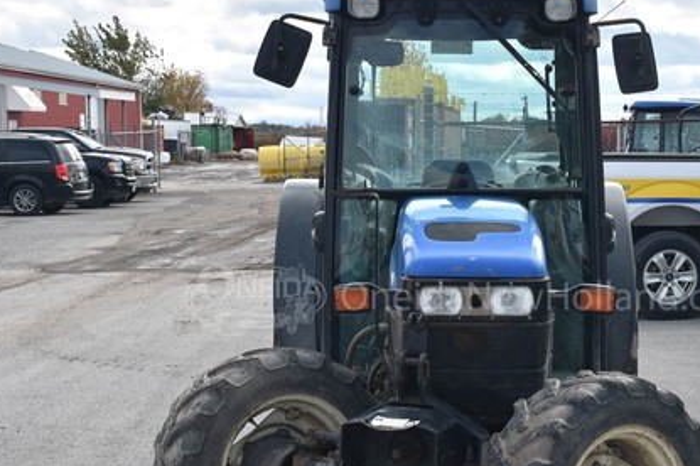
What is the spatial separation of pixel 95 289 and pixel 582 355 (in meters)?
12.2

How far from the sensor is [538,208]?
6.29m

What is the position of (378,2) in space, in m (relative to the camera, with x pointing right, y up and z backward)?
(0.13, 1.01, -6.25)

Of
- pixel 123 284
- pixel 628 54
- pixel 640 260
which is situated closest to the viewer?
pixel 628 54

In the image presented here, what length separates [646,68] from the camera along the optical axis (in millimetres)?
6212

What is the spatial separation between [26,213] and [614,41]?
27447 mm

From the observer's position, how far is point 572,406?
488cm

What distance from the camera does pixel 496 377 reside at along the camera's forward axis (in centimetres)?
542

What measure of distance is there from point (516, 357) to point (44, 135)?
30902mm

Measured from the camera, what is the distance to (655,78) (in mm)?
6256

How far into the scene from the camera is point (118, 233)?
87.5 feet

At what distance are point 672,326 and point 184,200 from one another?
2572cm

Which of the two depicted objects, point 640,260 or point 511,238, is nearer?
point 511,238

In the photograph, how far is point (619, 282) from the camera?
23.4 ft

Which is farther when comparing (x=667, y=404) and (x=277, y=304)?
(x=277, y=304)

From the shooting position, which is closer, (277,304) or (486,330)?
(486,330)

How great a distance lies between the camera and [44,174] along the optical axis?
3254 cm

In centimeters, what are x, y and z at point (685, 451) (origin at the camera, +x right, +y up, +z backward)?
(124, -81, -512)

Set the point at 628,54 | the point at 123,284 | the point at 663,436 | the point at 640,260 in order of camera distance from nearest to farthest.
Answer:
1. the point at 663,436
2. the point at 628,54
3. the point at 640,260
4. the point at 123,284

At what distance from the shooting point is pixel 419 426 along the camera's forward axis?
508 centimetres

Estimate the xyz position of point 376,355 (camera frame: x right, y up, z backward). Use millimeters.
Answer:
(117, -533, -6147)

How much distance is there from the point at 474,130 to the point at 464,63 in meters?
0.31

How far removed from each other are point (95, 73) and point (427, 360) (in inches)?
2377
